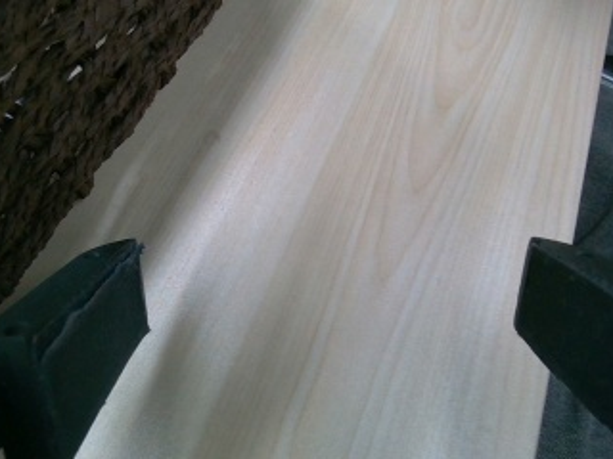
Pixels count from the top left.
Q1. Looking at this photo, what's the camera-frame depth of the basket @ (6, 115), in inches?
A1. About 3 in.

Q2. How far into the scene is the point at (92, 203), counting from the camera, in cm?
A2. About 14 cm.

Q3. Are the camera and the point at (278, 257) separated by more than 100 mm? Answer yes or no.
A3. Yes.

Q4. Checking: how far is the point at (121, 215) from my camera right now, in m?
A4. About 0.14 m.

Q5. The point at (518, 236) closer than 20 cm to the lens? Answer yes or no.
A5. Yes.

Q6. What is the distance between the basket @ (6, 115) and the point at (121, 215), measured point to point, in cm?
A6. About 6 cm.

